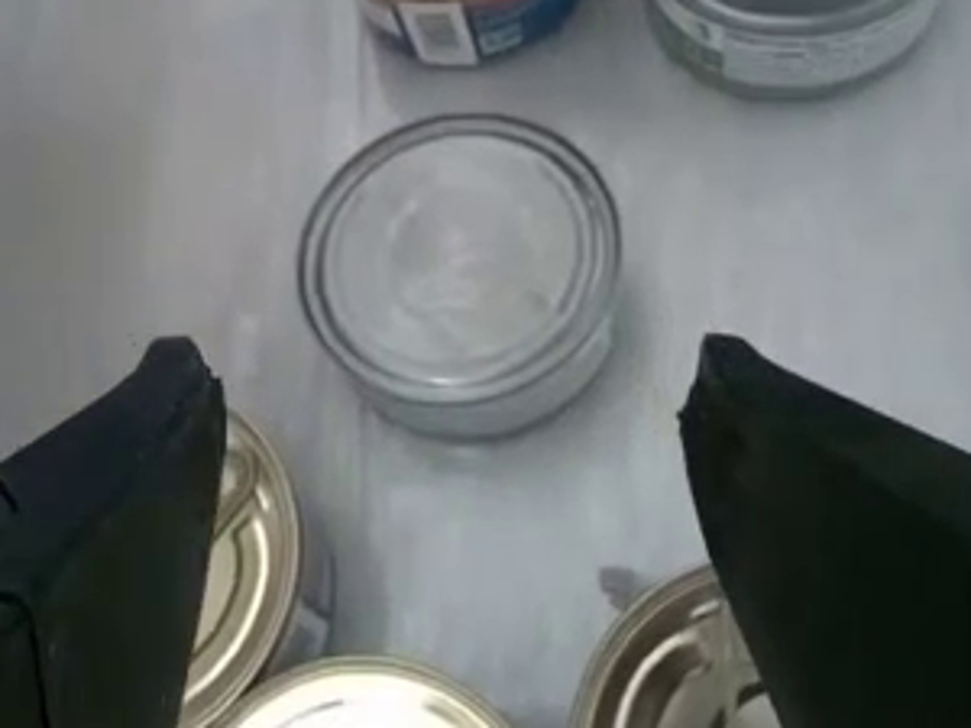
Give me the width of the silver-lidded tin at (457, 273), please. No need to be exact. About 8 cm
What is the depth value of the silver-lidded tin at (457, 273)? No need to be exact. About 27 cm
